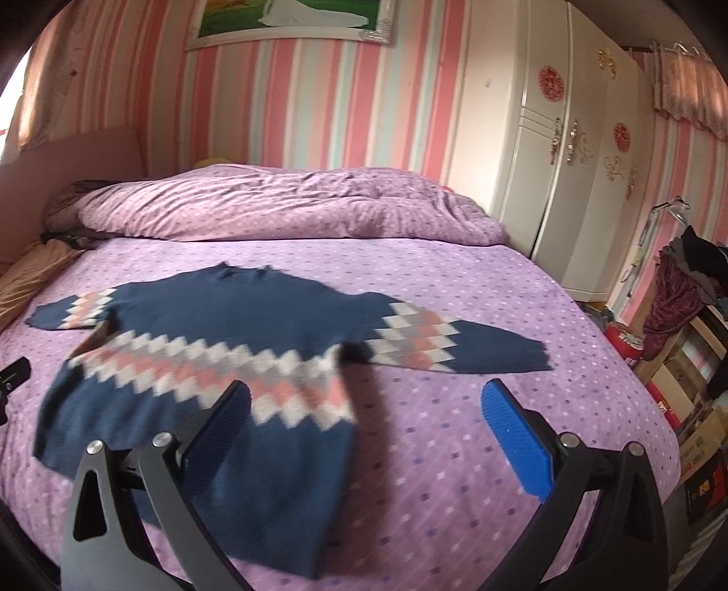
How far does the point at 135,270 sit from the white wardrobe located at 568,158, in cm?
201.7 centimetres
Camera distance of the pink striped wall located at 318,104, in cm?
141.0 centimetres
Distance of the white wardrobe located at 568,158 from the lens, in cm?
111.9 centimetres
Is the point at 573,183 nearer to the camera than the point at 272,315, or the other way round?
the point at 272,315
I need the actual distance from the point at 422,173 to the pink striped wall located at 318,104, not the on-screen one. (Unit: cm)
82.5 centimetres
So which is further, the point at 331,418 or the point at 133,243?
the point at 133,243
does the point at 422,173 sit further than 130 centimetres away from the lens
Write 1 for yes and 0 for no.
1
